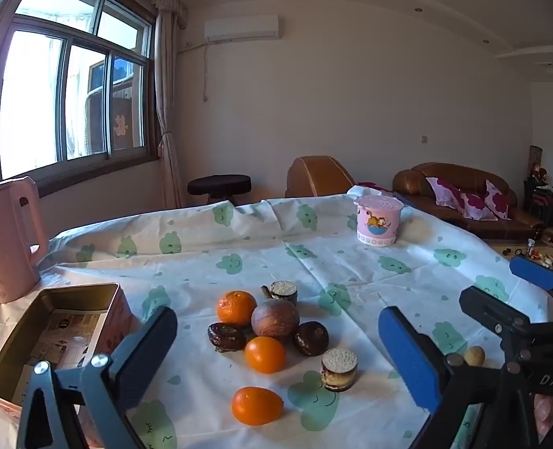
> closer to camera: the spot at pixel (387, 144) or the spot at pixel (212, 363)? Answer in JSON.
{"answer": "spot at pixel (212, 363)"}
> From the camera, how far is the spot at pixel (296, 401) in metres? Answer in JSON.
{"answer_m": 0.17}
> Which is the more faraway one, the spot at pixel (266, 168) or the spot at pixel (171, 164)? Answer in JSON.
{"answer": "spot at pixel (266, 168)"}
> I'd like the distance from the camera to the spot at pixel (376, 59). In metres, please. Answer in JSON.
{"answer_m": 2.10}
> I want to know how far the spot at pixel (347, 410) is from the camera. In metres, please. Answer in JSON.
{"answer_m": 0.15}
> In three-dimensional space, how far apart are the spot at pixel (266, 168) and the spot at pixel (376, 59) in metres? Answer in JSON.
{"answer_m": 1.82}
